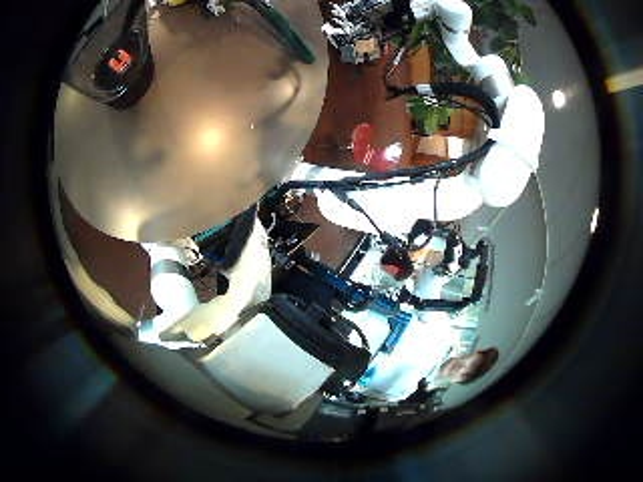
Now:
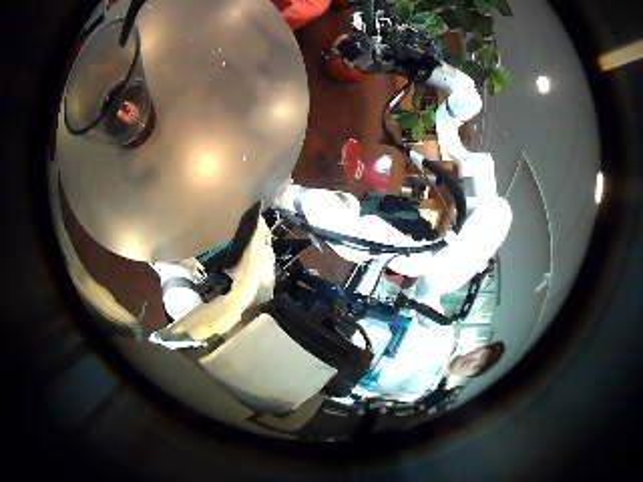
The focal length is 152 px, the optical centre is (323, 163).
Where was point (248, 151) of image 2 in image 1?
[256, 119]
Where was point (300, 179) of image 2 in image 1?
[310, 159]
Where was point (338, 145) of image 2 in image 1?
[349, 130]
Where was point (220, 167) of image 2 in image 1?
[225, 135]
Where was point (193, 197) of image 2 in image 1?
[192, 168]
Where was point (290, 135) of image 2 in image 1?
[306, 107]
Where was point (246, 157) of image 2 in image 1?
[254, 125]
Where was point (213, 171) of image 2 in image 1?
[217, 139]
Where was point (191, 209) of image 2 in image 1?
[189, 182]
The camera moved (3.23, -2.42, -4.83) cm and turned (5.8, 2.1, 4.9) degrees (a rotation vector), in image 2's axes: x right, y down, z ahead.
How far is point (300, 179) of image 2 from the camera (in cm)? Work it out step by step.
Match in image 1: (310, 159)
Lens distortion: small
Without the rotation = (310, 159) rotated by (-5.8, -2.1, -4.9) degrees = (305, 176)
Shift in x = 305 - 300 = 5 px, too small to triangulate
Depth by eye ≈ 162.1 cm
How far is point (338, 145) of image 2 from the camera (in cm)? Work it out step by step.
Match in image 1: (349, 130)
Lens distortion: small
Without the rotation = (349, 130) rotated by (-5.8, -2.1, -4.9) degrees = (341, 144)
Shift in x = 341 - 338 = 3 px, too small to triangulate
Depth by eye ≈ 217.6 cm
